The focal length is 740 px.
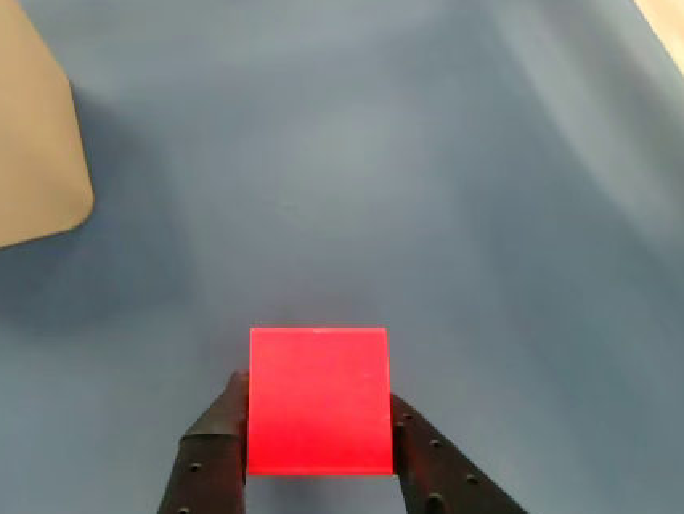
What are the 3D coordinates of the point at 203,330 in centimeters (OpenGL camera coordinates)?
(-3.5, -1.9, -18.3)

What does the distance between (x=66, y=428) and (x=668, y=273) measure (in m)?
0.185

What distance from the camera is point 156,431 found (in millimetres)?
171

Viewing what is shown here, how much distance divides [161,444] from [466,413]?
79 mm

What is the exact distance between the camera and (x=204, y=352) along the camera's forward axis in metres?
0.181

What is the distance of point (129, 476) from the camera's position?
166mm

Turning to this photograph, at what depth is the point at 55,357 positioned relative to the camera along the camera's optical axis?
17.3cm

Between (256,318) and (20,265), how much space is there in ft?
0.211

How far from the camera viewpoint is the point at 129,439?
0.170 meters

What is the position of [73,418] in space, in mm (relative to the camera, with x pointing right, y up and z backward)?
(-66, -40, -169)

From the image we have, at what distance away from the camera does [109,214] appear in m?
0.188

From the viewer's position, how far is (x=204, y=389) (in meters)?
0.177

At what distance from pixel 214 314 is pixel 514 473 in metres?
0.090

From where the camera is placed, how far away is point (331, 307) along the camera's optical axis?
191 millimetres

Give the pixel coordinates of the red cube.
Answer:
(317, 402)
